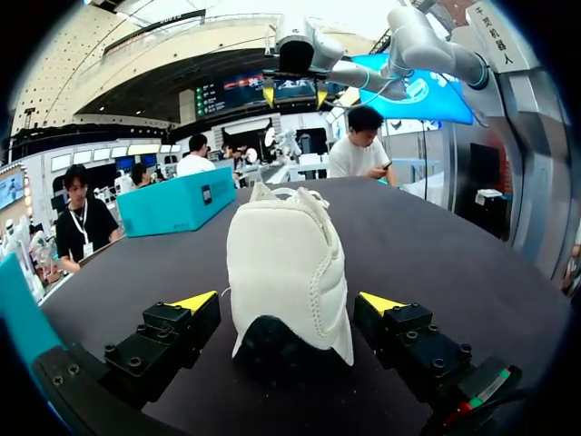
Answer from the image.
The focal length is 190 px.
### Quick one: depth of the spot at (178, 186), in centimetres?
40 centimetres

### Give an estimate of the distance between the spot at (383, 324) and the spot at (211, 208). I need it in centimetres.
55 centimetres

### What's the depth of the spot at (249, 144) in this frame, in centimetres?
645 centimetres

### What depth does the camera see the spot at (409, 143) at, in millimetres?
3188 millimetres

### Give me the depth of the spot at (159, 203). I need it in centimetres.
42 centimetres

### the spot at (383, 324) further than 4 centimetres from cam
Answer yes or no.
yes

